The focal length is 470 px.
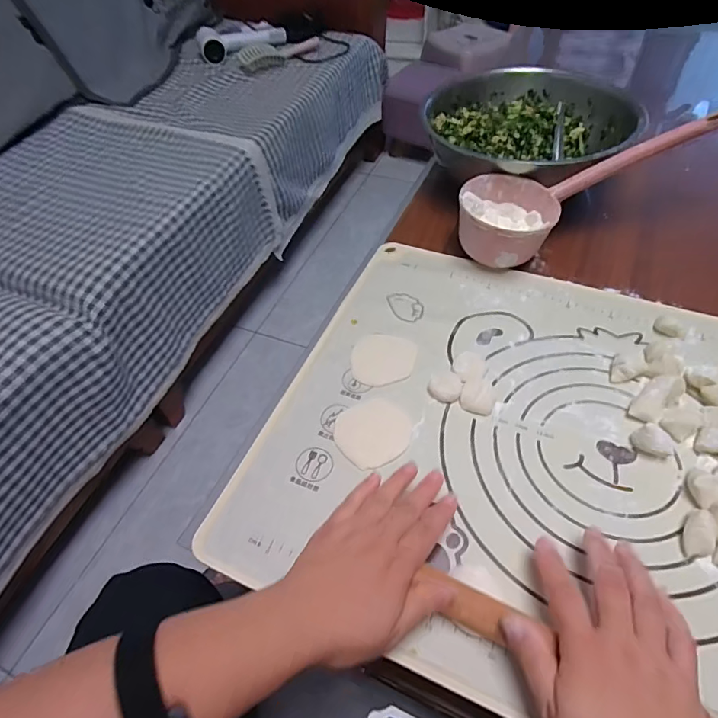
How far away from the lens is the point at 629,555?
0.337 metres

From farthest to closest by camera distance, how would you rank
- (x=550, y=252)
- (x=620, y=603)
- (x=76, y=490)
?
1. (x=76, y=490)
2. (x=550, y=252)
3. (x=620, y=603)

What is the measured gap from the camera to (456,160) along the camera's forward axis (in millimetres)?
683

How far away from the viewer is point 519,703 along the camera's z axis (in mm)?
319

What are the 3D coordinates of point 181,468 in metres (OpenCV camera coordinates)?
(-0.382, 0.236, 1.003)

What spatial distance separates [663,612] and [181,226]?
0.883 metres

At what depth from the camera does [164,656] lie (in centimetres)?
26.2

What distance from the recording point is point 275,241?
46.15 inches

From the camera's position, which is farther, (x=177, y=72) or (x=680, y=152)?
(x=177, y=72)

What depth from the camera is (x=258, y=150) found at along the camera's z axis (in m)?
1.017

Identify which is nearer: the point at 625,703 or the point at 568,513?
the point at 625,703

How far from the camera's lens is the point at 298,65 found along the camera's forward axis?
1.249m

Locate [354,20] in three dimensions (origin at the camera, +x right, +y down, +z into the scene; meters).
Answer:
(-0.015, -0.999, 1.376)

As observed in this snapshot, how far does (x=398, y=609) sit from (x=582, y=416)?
0.269m

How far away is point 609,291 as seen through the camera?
0.565 metres

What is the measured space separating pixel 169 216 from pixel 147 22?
0.836m

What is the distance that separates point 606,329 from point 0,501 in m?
0.839

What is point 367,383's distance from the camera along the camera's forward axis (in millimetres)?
497

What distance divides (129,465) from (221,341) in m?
0.366

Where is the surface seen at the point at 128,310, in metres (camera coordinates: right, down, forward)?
(-0.397, -0.083, 0.801)

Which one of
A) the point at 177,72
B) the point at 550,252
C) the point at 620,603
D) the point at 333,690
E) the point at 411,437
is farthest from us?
the point at 177,72

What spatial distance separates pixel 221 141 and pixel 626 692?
1112mm

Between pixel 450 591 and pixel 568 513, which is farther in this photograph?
pixel 568 513
